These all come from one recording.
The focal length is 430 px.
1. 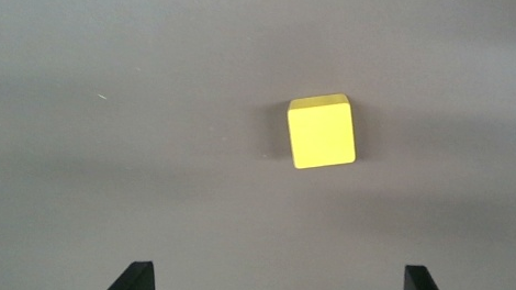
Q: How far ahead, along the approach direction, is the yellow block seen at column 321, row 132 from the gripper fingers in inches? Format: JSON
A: {"estimate_in": 7.0}
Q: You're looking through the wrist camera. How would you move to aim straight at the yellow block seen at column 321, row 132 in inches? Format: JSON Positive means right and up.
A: {"right_in": 0.8, "up_in": 1.2}
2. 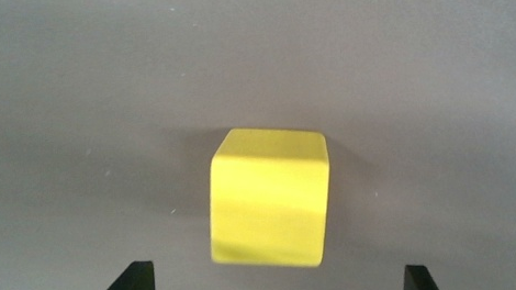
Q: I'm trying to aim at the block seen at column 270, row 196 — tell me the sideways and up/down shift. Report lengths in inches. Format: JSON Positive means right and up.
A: {"right_in": -0.2, "up_in": 1.0}
